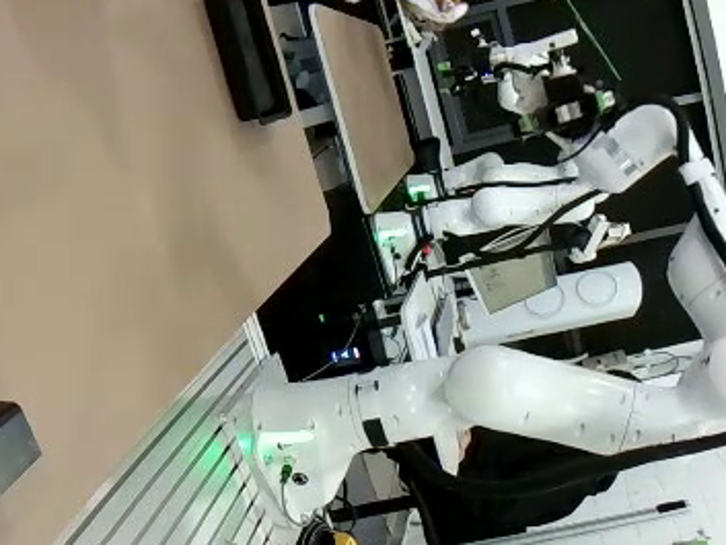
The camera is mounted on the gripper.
### Find out if the surface at 716,490 is farther than 600 cm from the camera
[1] No [2] Yes
1

### Depth to the surface at 330,533, please.
[1] 75 cm [2] 167 cm [3] 112 cm [4] 250 cm
3

### How far off is the surface at 369,216 from the surface at 311,93?
[1] 51 cm [2] 107 cm
1

### Need to know the nearer one: the surface at 17,225 or the surface at 369,216.
[1] the surface at 17,225 [2] the surface at 369,216
1

### I'd like the distance from the camera to the surface at 142,486.
[1] 76 cm [2] 112 cm
1

### I'm trying to tell which is farther from the camera, the surface at 311,93 or the surface at 675,214.
[1] the surface at 675,214 [2] the surface at 311,93
1

